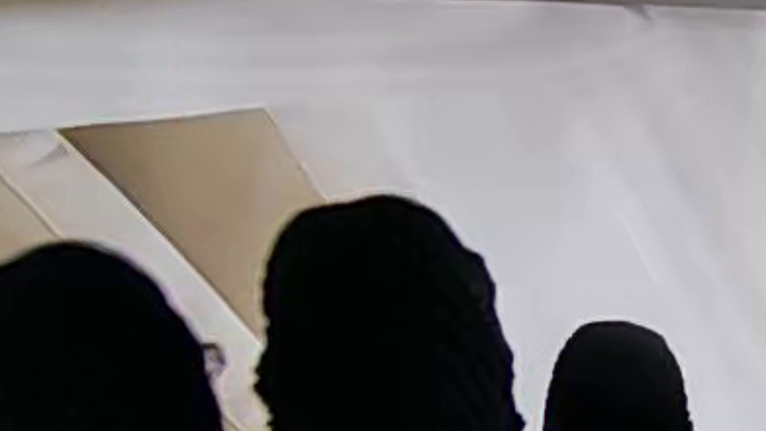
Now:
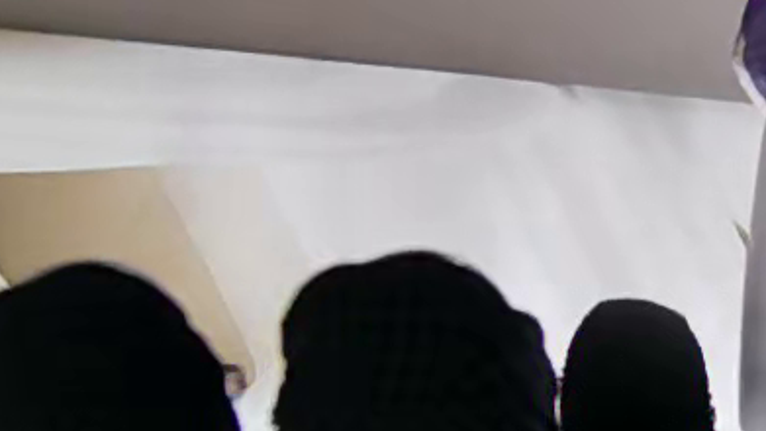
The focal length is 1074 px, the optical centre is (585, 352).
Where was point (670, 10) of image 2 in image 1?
out of view
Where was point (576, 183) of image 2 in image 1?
[657, 104]
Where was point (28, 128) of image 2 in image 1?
[149, 79]
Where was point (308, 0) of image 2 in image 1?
out of view
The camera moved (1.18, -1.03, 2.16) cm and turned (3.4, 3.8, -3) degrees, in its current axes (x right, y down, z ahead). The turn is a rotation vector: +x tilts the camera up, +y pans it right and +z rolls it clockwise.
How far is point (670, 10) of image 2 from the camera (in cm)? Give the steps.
In image 1: out of view, so can't triangulate
Depth by eye ≈ 62.6 cm
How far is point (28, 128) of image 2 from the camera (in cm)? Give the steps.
In image 1: (149, 79)
Lens distortion: small
Corrected for the turn = (149, 79) rotated by (-3.4, -3.8, 3) degrees = (84, 114)
Disparity in x = 84 − 28 = 56 px
Pixels from centre = 84 − 585 = -501 px
Depth = (focal length × move right − pixels from centre × move ahead) / disparity = (1074 × 1.18 − (-501) × 2.16) / 56 = (1267.32 − (-1082.16)) / 56 = 2349.48 / 56 = 42.0 cm
